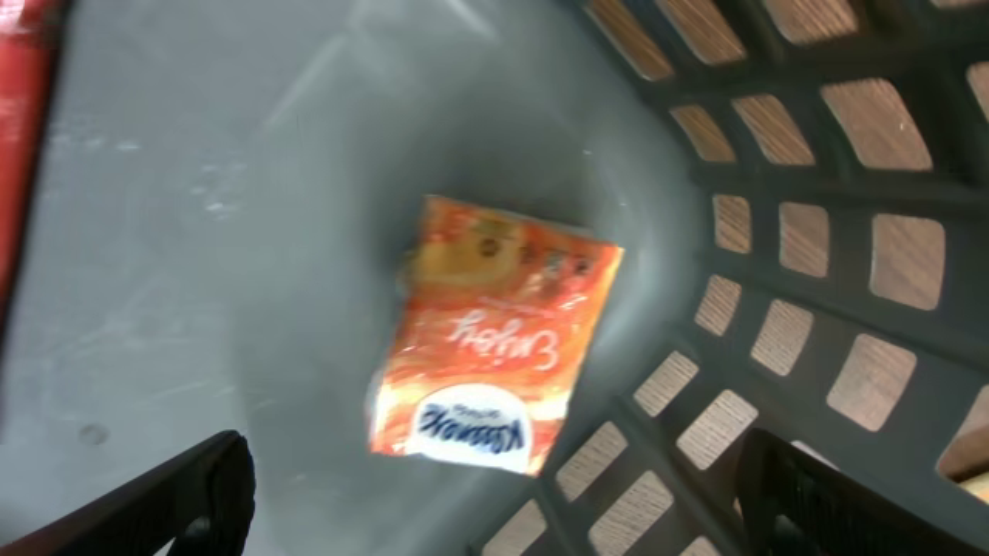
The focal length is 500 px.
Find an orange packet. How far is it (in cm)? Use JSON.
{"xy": [510, 277], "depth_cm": 12.8}
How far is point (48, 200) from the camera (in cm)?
12.6
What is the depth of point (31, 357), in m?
0.137
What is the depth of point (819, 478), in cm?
7.2
